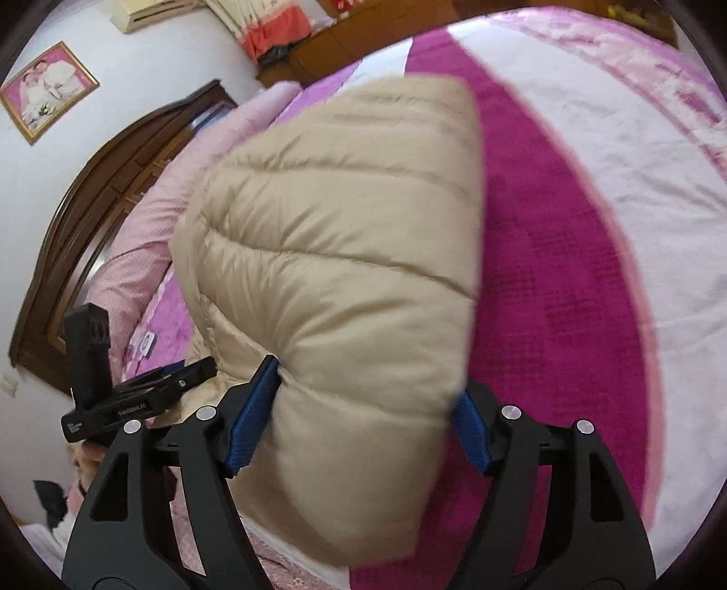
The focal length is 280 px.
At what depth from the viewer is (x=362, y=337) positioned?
9.2cm

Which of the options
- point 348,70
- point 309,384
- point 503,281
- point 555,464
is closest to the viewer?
point 555,464

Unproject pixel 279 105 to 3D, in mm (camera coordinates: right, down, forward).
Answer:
(-420, -967, 1167)

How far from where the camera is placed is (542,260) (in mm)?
169

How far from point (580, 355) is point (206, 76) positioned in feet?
7.679

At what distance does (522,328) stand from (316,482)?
14.9 cm

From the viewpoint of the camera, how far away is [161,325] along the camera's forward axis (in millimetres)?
519

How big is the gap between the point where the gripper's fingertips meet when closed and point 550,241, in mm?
167

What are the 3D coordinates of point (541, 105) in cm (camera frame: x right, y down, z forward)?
(23.4, -23.8, 23.7)

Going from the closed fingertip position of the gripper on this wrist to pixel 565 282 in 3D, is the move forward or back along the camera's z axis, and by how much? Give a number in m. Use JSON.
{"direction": "forward", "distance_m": 0.022}

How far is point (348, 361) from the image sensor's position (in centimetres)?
9.2

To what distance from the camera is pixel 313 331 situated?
101mm

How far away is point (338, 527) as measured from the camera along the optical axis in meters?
0.082

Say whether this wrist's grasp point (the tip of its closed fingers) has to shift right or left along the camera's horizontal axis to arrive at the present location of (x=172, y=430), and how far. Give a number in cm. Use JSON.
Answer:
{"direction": "left", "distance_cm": 6.1}

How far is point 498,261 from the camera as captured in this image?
0.191 meters

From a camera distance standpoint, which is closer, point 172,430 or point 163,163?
point 172,430

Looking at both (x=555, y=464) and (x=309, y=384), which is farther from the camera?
(x=309, y=384)

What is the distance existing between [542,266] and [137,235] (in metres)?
0.958

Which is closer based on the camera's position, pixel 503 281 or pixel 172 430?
pixel 172 430

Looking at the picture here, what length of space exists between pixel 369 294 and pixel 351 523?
0.308 ft

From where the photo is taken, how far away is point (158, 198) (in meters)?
0.709

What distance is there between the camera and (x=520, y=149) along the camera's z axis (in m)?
0.232

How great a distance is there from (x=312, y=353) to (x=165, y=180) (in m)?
1.038

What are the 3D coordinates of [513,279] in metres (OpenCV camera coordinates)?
(0.111, -0.008, 0.177)

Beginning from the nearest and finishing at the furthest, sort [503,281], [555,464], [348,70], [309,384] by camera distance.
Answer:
[555,464]
[309,384]
[503,281]
[348,70]

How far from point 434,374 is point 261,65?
2542 mm

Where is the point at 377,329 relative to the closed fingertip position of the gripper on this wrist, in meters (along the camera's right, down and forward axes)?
(0.005, -0.024, -0.038)
